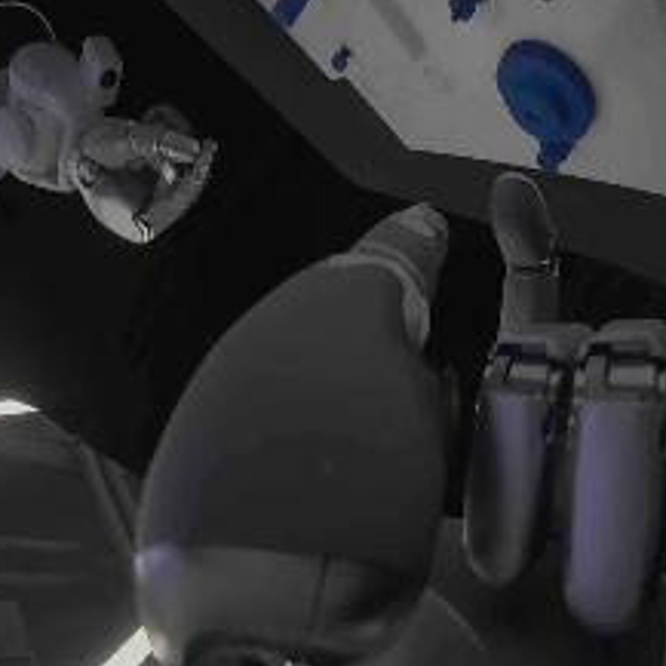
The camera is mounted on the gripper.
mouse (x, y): not in frame
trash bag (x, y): can't see any trash bag
nearest to cam (the surface at 154,173|the surface at 204,4): the surface at 154,173
